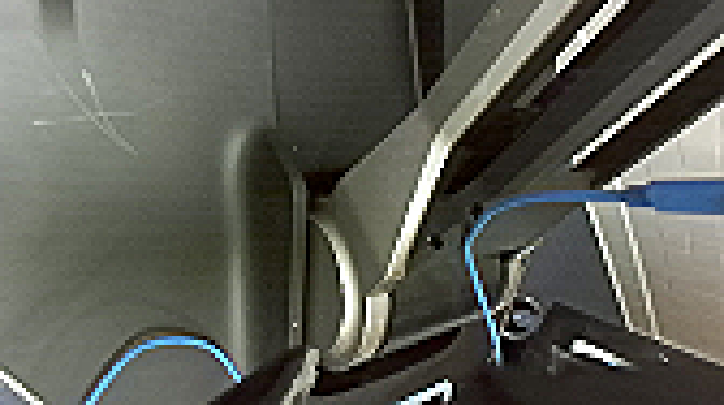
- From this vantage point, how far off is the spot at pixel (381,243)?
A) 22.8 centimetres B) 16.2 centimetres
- A) 22.8 centimetres
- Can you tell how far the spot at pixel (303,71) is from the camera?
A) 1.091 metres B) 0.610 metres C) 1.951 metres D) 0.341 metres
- D) 0.341 metres
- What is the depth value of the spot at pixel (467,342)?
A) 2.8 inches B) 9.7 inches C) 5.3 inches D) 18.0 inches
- D) 18.0 inches
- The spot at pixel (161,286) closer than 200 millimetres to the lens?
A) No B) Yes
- A) No
